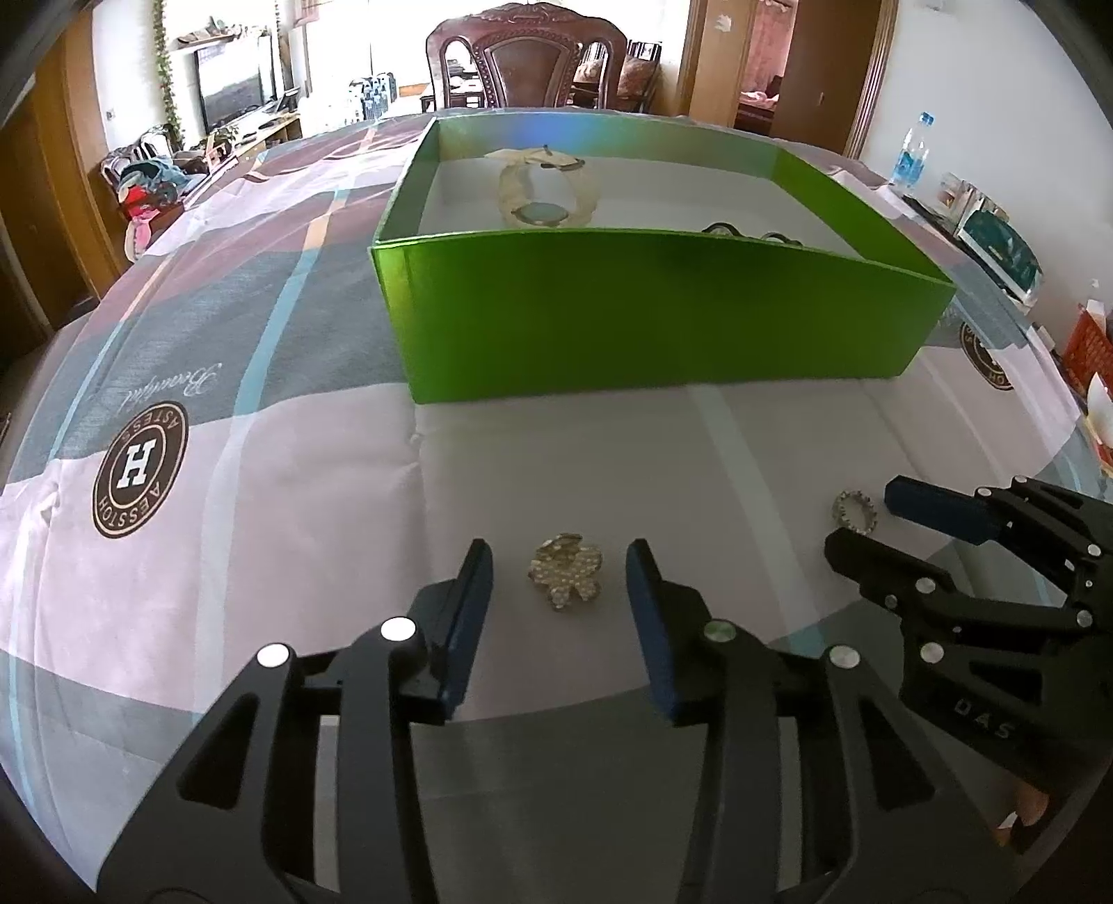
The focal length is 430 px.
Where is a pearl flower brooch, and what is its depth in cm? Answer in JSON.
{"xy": [565, 569], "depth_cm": 12.8}
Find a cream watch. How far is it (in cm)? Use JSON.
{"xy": [547, 187], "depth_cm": 21.6}
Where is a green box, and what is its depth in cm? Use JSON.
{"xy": [661, 326], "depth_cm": 14.8}
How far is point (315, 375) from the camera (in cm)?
17.2
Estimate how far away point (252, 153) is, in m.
2.307
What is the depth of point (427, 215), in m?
0.205
